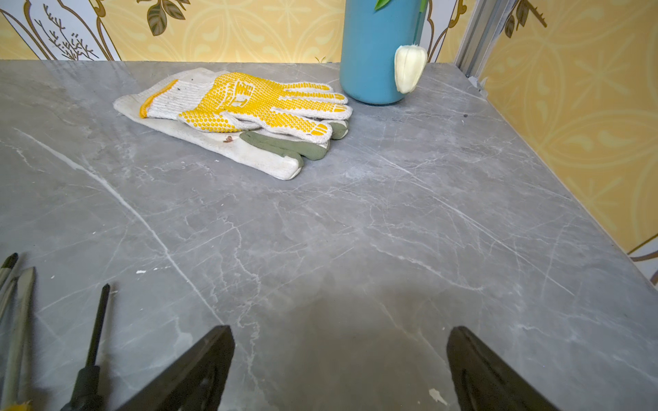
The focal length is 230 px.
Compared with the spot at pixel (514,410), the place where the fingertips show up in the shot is higher.
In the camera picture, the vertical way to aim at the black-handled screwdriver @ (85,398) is down.
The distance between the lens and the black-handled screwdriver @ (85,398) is 11.9 centimetres.
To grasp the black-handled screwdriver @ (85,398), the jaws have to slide left.
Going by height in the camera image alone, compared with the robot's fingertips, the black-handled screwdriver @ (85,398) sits lower.
